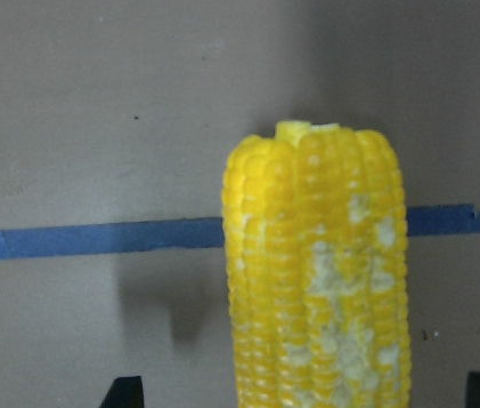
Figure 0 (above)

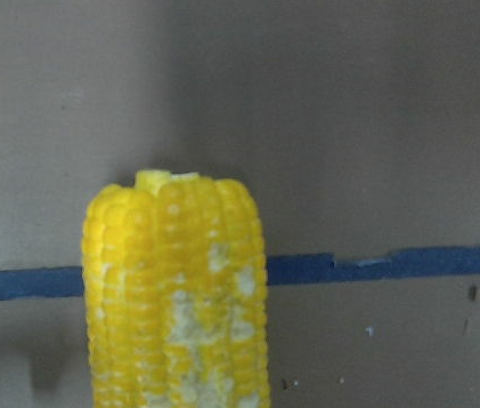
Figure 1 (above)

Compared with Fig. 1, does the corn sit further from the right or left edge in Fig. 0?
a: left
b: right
a
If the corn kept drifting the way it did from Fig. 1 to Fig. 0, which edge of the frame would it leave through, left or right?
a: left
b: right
b
